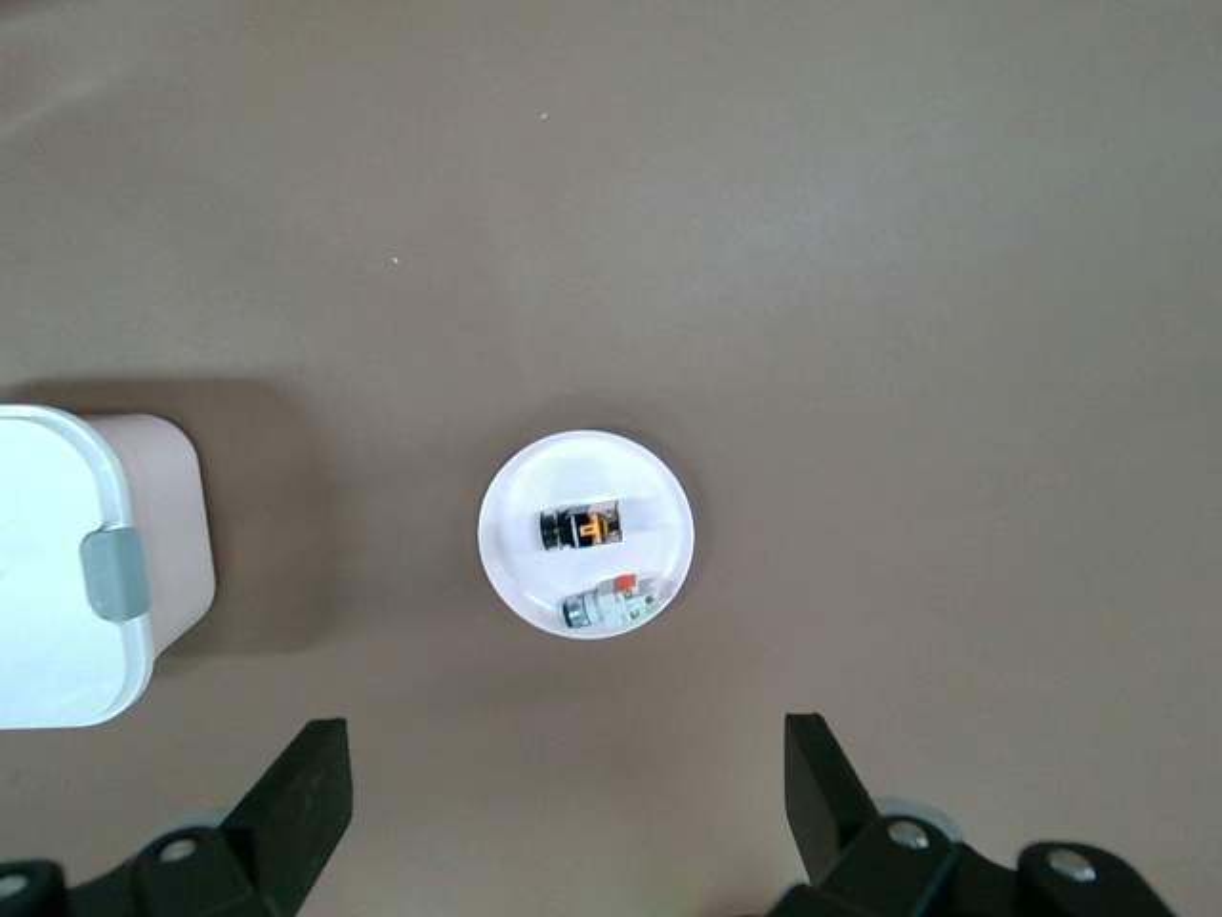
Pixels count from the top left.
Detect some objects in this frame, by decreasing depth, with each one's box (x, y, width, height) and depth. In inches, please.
- white round plate: [477, 430, 218, 210]; 24.7 in
- black battery: [540, 501, 82, 49]; 24.1 in
- white plastic container: [0, 405, 216, 323]; 19.8 in

